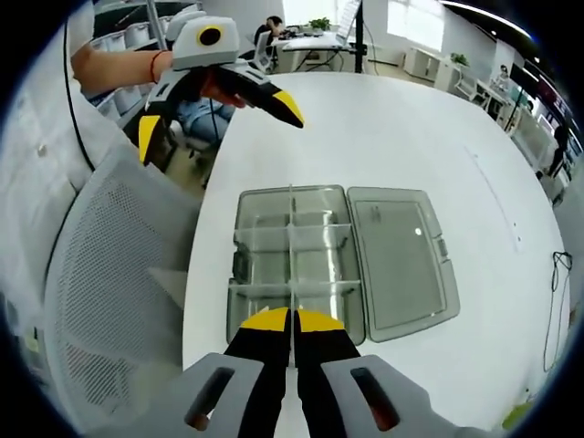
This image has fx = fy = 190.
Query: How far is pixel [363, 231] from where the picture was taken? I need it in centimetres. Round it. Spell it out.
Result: nineteen centimetres
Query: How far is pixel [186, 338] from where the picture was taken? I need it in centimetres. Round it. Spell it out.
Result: seventeen centimetres
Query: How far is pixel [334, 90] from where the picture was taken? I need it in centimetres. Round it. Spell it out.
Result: forty-four centimetres
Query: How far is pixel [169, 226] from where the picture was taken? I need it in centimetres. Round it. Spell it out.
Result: twenty-two centimetres
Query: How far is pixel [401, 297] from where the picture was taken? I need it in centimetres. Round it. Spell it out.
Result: sixteen centimetres
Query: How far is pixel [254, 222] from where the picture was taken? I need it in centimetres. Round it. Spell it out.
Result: twenty-four centimetres
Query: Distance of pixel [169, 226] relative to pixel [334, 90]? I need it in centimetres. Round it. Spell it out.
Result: fifty-two centimetres
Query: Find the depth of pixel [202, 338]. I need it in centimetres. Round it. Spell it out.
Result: seventeen centimetres
